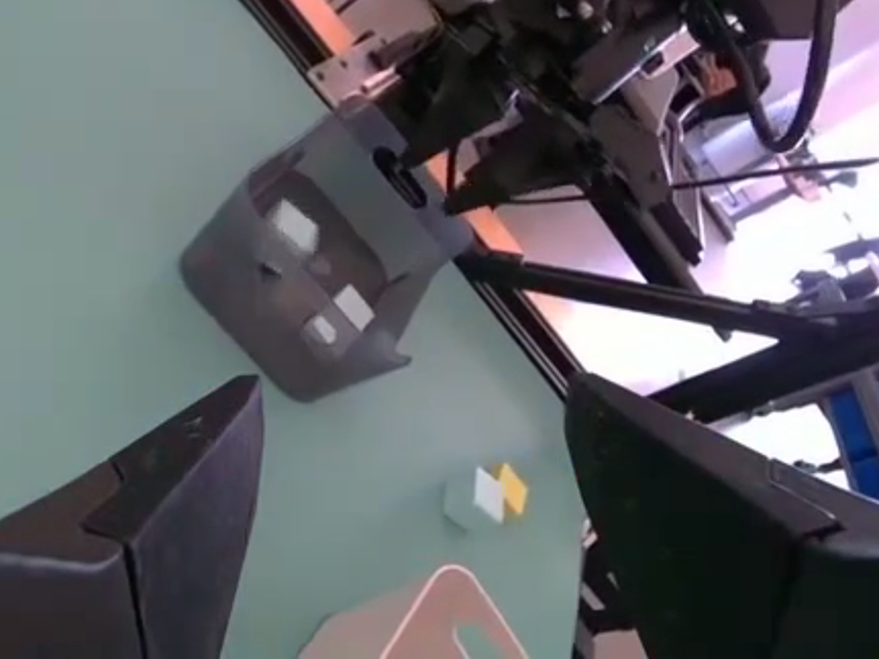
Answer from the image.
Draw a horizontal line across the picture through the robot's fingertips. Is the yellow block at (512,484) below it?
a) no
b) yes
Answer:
b
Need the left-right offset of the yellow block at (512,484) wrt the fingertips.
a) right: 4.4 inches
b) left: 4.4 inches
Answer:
a
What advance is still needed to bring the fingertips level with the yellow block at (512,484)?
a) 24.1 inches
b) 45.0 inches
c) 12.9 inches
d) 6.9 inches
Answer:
c
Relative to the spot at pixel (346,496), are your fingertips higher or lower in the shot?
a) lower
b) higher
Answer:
b
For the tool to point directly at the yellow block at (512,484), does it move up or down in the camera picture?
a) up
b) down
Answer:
b
